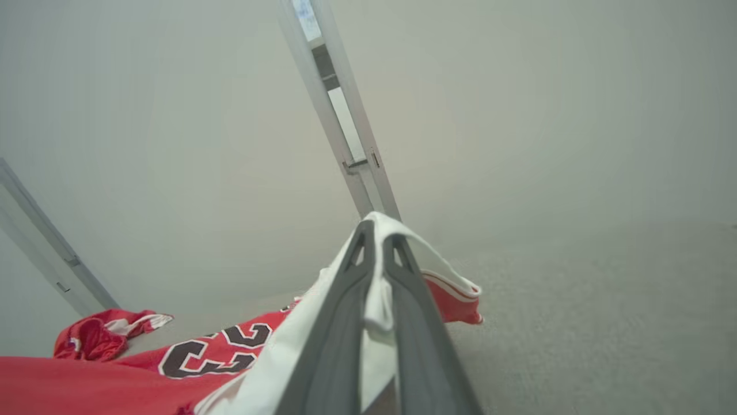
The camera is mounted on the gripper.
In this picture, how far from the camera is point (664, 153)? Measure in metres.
about 0.571 m

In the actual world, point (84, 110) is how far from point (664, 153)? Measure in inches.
about 53.0 in

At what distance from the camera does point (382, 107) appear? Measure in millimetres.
about 603 mm

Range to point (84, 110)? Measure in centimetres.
about 67.7 cm

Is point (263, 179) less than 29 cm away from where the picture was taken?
no

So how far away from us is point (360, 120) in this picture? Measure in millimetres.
about 623 mm

